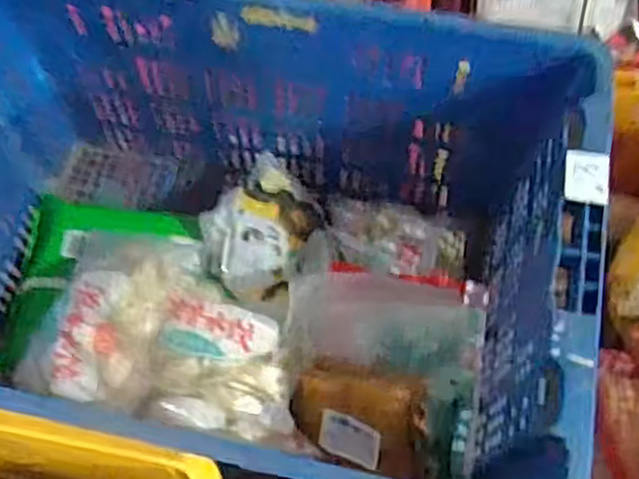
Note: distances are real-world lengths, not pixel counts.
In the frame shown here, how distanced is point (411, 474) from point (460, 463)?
0.156 feet

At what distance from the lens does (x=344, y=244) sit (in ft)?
2.628

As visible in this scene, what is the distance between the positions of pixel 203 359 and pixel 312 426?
122 millimetres

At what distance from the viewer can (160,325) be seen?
696 millimetres

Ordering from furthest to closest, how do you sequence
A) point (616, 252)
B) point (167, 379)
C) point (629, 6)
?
point (629, 6), point (616, 252), point (167, 379)

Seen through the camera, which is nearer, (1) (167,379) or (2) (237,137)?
(1) (167,379)

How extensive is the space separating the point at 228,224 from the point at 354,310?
155 millimetres

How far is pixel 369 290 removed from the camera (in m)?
0.717

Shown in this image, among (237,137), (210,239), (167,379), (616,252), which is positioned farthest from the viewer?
(616,252)

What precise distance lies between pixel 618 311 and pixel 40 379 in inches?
25.09

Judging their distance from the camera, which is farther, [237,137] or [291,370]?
[237,137]

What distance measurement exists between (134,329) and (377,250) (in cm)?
26.5

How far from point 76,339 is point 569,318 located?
43.0 cm

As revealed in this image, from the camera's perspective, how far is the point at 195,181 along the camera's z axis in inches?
35.90

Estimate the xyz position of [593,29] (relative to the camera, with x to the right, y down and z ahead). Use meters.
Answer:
(0.388, -0.299, 1.119)

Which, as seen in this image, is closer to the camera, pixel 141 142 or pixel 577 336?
pixel 577 336

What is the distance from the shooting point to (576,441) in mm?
496

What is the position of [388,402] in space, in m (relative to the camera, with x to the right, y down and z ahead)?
(0.060, 0.143, 0.678)

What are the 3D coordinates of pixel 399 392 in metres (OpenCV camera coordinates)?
(0.069, 0.133, 0.674)

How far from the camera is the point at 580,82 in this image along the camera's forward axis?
2.054ft

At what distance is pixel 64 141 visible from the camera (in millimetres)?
884

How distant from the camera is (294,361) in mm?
728

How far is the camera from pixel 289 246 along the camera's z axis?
780 millimetres
